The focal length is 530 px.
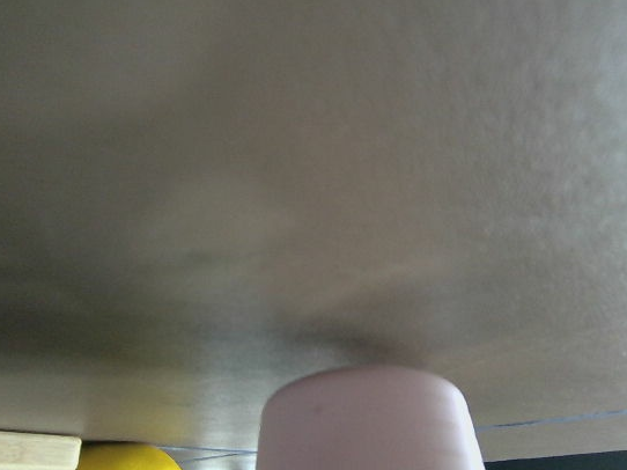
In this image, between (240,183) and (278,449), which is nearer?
(240,183)

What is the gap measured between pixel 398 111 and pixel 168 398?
17.0cm

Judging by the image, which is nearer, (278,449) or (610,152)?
(610,152)

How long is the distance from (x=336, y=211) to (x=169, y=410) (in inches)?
6.92

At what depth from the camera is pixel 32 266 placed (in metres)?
0.087

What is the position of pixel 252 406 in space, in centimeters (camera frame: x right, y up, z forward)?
(-2.5, -7.0, 21.9)

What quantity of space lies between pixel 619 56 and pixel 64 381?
0.167m

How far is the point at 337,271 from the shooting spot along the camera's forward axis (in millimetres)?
93

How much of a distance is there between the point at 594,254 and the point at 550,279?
0.012 m

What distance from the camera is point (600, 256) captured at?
0.297 ft

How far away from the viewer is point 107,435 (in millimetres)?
284

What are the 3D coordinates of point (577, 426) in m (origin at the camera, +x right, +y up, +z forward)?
(0.170, -0.123, 0.342)

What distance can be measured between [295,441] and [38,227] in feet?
0.254

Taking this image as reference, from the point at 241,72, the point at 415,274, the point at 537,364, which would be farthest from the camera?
the point at 537,364

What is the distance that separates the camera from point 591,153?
0.062 meters

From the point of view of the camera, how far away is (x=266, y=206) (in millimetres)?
72

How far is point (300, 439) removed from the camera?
124mm

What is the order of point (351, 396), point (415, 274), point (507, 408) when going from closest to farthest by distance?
point (415, 274) < point (351, 396) < point (507, 408)

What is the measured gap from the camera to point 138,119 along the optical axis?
55mm

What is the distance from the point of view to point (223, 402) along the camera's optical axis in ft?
0.682

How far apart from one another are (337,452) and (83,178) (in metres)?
0.082

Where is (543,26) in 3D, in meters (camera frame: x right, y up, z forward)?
(0.019, 0.018, 0.044)

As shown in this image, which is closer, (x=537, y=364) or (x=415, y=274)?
(x=415, y=274)
